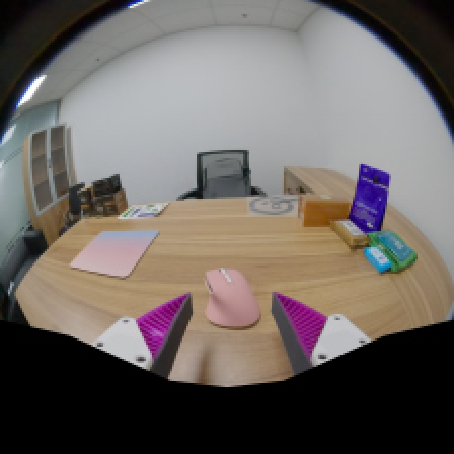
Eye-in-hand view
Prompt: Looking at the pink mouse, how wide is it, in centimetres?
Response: 6.6 cm.

